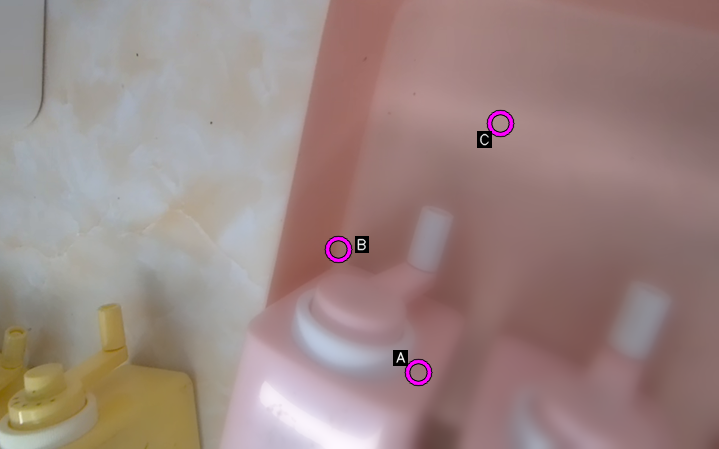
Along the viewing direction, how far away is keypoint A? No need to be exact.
Around 140 mm.
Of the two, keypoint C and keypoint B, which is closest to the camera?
Keypoint C.
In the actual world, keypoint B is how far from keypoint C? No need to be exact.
78 mm or so.
